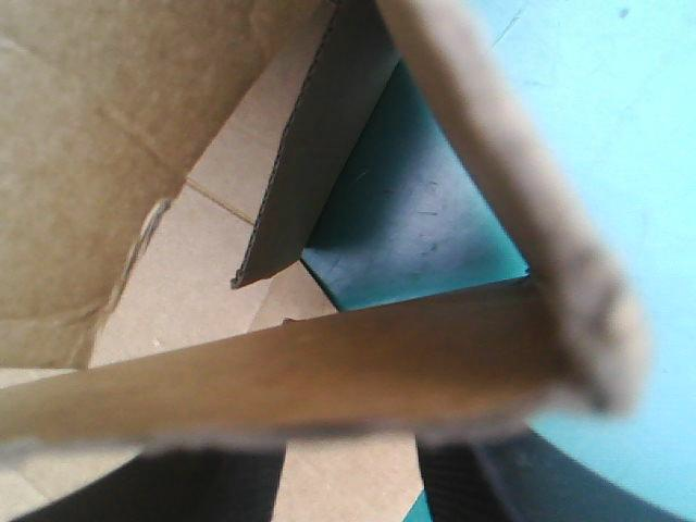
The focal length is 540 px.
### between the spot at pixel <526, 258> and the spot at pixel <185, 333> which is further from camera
spot at pixel <185, 333>

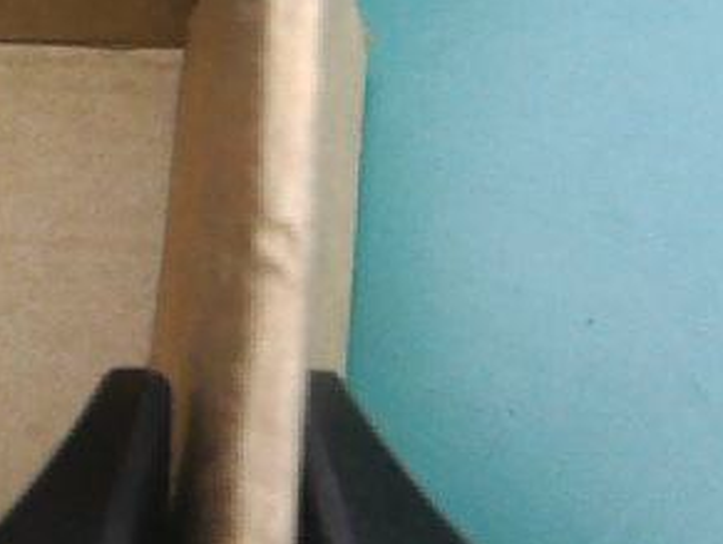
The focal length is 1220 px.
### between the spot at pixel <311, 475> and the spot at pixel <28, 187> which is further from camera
spot at pixel <28, 187>

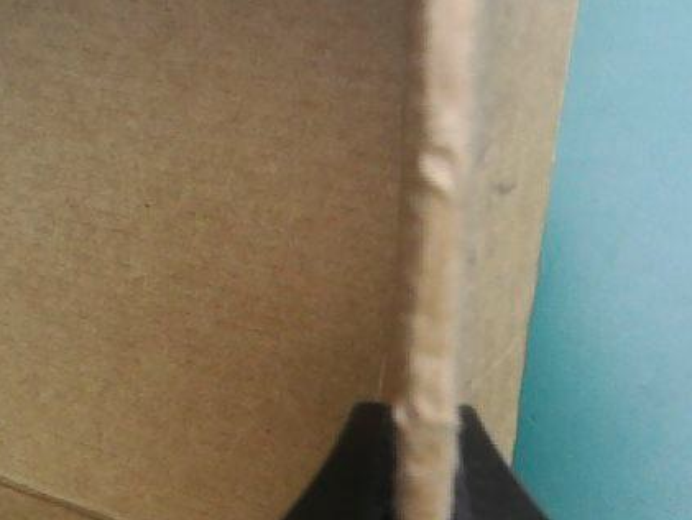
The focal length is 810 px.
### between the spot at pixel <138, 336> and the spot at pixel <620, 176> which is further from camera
spot at pixel <620, 176>

